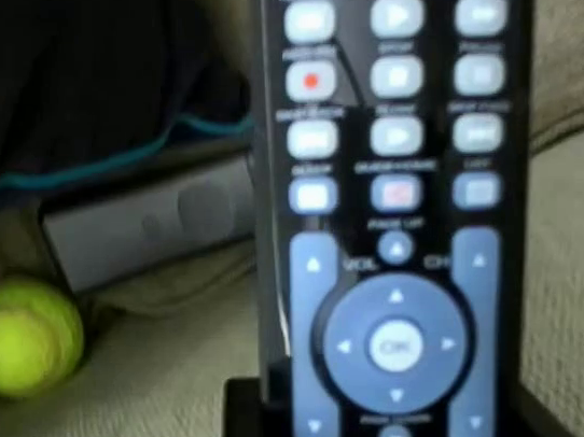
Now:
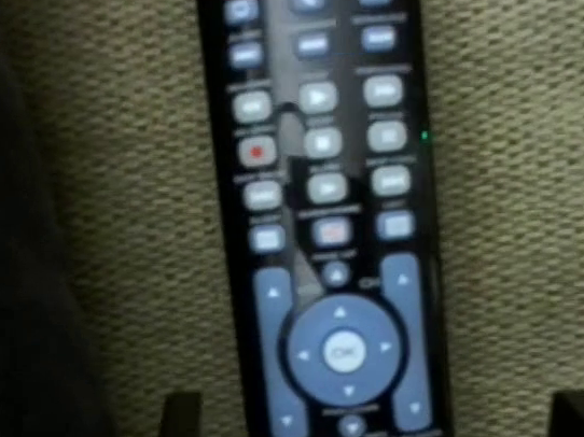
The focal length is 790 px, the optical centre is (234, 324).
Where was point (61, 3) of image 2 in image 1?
out of view
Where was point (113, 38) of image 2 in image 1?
out of view
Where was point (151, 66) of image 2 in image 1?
out of view
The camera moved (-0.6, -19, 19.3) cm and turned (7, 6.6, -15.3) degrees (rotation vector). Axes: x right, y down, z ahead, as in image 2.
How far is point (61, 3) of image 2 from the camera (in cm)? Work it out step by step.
Same point in image 1: out of view, so can't triangulate
Depth ≈ 19.1 cm
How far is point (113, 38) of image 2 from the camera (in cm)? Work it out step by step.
Same point in image 1: out of view, so can't triangulate
Depth ≈ 19.2 cm
